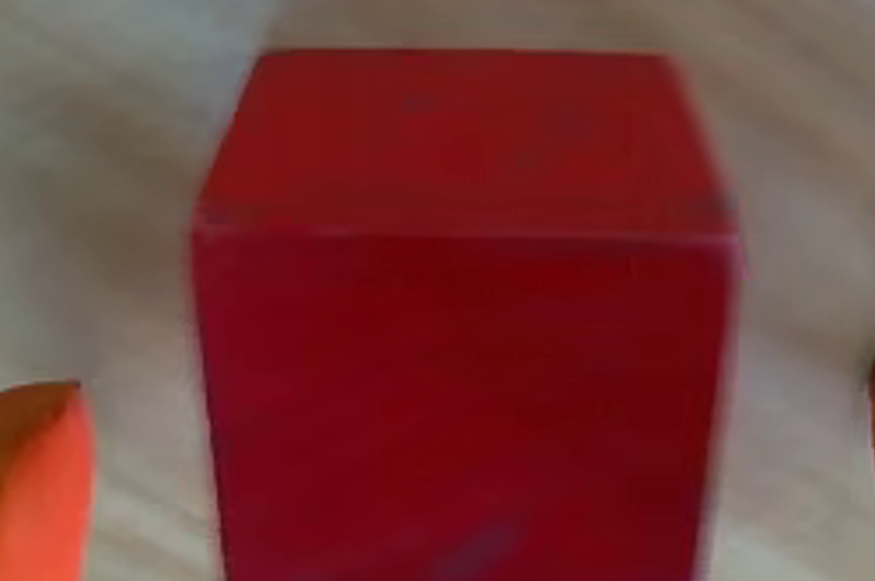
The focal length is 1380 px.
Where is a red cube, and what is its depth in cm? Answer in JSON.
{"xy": [460, 250], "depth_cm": 9.8}
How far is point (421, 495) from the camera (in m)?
0.109
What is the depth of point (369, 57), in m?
0.130
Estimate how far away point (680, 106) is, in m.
0.119
